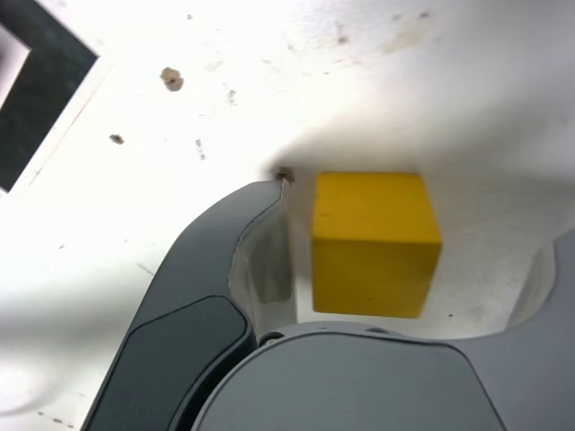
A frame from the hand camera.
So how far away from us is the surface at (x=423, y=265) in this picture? Around 109 millimeters
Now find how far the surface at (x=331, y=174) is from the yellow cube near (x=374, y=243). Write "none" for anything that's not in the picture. Around 42 millimeters
